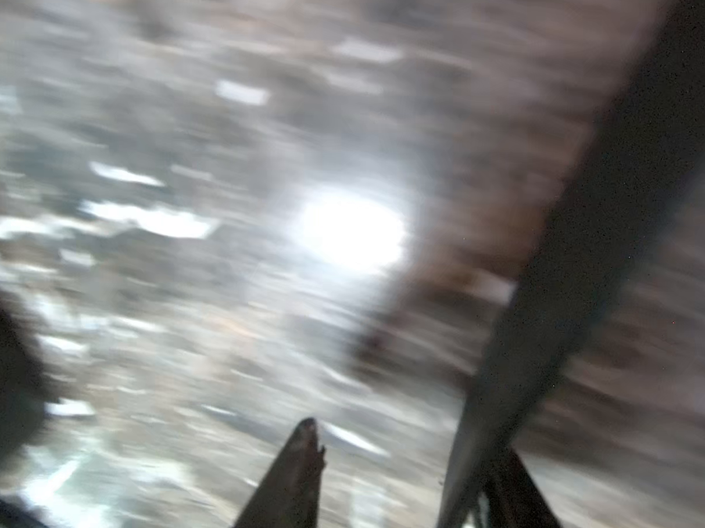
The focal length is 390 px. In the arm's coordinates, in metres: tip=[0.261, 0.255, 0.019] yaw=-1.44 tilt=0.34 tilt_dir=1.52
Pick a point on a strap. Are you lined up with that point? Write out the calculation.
Strap: pixel (625, 169)
Where the gripper would land: (404, 405)
Gap right in the image ≈ 0.037 m
Gap up in the image ≈ 0.066 m
Image right, in the arm's axes = (cos(yaw), sin(yaw)) = (cos(-1.44), sin(-1.44)) = (0.130, -0.991)
Image up, in the arm's axes = (-sin(yaw), cos(yaw)) = (0.991, 0.130)
Move = gap right × image right + gap up × image up = 0.037 × (0.130, -0.991) + 0.066 × (0.991, 0.130) = (0.070, -0.028) m
Target = tip + move = (0.261, 0.255) + (0.070, -0.028) = (0.331, 0.227) m
Length of the move = √(0.070² + (-0.028)²) = 0.075 m
Lined up (within 0.02 m)? 0.075 ≥ 0.02, so no
